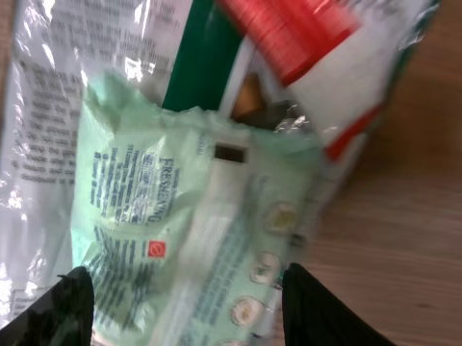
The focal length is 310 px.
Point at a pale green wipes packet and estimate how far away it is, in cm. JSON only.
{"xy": [193, 181], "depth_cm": 8.9}
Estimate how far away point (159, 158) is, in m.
0.09
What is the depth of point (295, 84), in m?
0.09
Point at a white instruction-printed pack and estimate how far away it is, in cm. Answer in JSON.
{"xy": [170, 42], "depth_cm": 9.8}
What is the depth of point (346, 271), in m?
0.14
